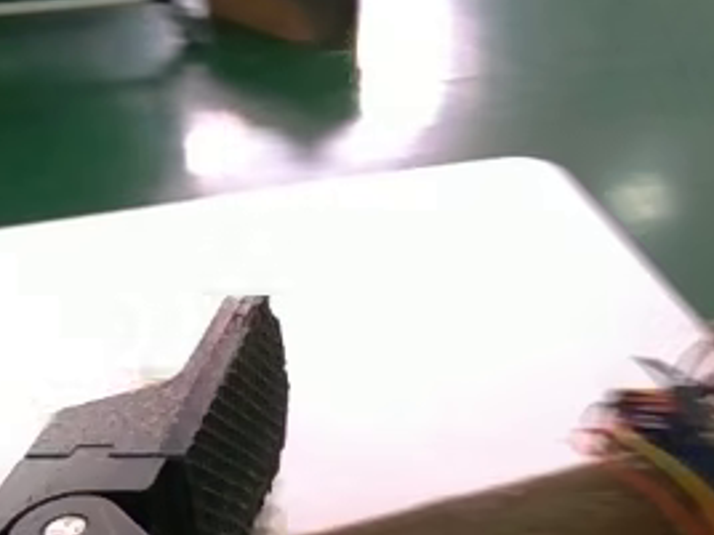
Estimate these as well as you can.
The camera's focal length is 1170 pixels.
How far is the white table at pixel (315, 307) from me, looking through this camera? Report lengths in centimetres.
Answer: About 95.2cm from the camera.
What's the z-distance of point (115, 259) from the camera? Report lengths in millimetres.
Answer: Estimated at 1010mm.
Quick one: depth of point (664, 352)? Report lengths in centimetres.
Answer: About 89.6cm from the camera.
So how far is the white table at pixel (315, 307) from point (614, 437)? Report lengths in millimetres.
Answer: About 537mm, straight-line.
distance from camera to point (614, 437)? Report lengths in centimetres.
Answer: About 43.1cm from the camera.
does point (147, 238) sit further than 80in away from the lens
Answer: no
